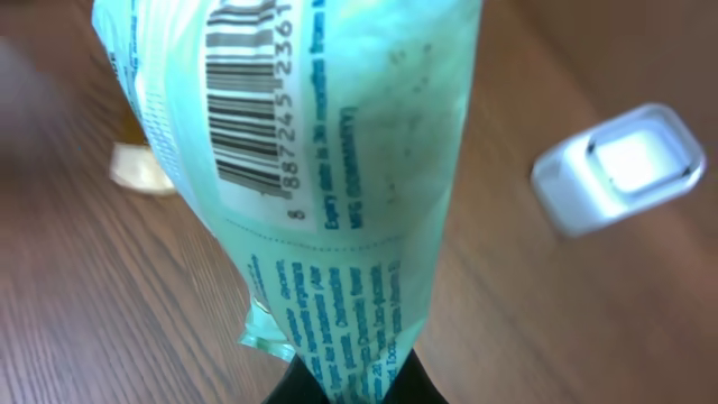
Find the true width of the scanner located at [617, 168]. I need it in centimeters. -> Approx. 9.6 cm.
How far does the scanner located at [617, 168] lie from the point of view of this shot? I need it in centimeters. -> Approx. 36.8 cm.
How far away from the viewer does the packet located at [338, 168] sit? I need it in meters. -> Approx. 0.053 m.
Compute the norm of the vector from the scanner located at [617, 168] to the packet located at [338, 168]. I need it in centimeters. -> Approx. 41.6 cm.
